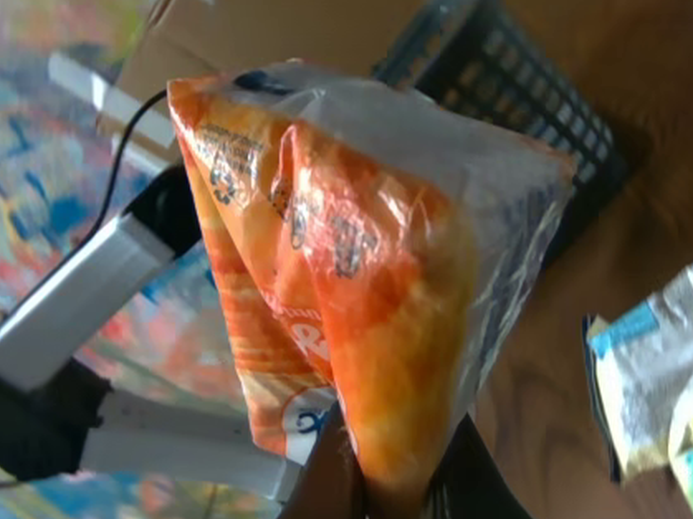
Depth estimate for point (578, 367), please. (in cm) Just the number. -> 51.8
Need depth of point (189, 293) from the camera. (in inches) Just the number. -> 46.0
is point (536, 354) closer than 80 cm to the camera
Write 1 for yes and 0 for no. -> 1
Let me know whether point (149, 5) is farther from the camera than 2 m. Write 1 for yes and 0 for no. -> 0
